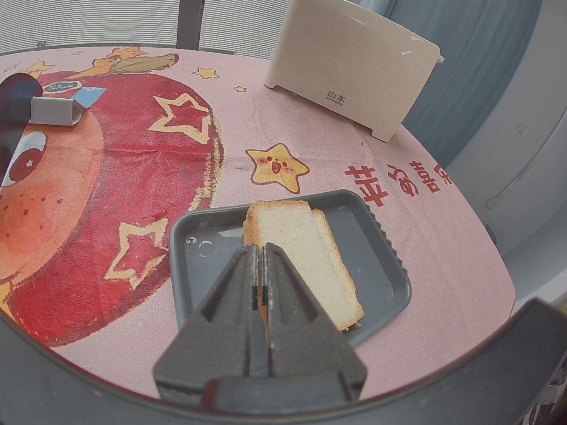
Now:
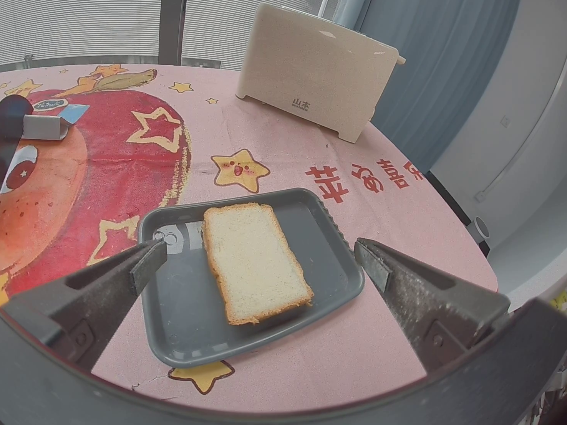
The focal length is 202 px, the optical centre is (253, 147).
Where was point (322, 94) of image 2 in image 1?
[359, 88]
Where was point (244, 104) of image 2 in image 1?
[275, 94]
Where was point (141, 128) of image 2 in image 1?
[164, 115]
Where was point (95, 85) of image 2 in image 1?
[112, 67]
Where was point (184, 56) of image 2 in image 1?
[202, 45]
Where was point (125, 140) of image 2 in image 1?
[147, 128]
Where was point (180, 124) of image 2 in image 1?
[208, 112]
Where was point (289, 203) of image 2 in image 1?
[332, 206]
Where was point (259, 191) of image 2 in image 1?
[301, 191]
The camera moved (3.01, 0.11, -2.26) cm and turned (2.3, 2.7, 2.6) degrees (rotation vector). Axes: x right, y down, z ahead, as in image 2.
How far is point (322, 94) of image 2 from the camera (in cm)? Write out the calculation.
Same point in image 1: (359, 88)
Lens distortion: too large to triangulate
Depth by eye ≈ 29.6 cm
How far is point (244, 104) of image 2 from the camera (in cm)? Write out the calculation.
Same point in image 1: (275, 94)
Lens distortion: small
Corrected for the turn = (275, 94) rotated by (-2.3, -2.7, -2.6) degrees = (263, 102)
Disparity in x = 263 - 244 = 19 px
Pixels from centre = 263 - 253 = 10 px
Depth = (focal length * move right - pixels from centre * move ahead) / disparity = (202 * 3.01 - 10 * (-2.26)) / 19 = (608.02 - (-22.6)) / 19 = 630.62 / 19 = 33.2 cm
